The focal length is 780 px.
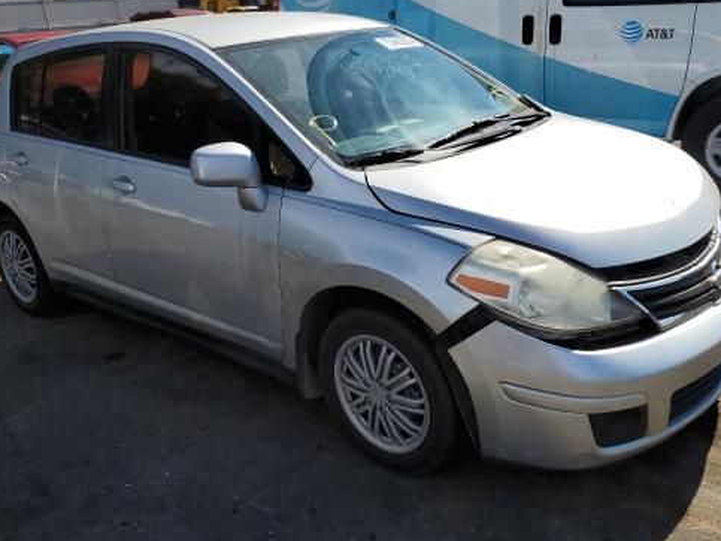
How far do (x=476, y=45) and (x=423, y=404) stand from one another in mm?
4755

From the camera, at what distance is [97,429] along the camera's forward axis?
11.9 ft

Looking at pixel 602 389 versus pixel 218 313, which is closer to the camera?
pixel 602 389

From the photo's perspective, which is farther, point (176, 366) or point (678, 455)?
point (176, 366)

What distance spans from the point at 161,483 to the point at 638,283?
79.0 inches

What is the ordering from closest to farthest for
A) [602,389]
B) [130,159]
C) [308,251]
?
[602,389] < [308,251] < [130,159]

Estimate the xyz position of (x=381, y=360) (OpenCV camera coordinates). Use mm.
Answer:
(79, 342, 2965)

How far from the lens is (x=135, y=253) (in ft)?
12.6

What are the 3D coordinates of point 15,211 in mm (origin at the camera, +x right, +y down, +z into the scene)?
(-2063, -353, 4626)

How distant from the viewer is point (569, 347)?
8.29ft

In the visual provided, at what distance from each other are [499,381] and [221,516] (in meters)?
1.19

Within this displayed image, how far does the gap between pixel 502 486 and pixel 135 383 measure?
2.00 metres

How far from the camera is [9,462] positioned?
341cm

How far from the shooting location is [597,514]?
2.80m

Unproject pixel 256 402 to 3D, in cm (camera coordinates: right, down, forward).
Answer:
(-50, 63, 375)

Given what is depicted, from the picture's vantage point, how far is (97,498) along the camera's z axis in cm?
313

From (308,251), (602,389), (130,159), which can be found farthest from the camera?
(130,159)

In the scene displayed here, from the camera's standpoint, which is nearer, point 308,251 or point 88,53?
point 308,251

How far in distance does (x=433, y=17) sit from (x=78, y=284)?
4.21 metres

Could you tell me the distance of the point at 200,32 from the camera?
12.1 ft

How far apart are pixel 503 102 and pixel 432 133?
0.73 m

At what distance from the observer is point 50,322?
4.87m

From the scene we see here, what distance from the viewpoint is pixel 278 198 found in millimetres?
3133
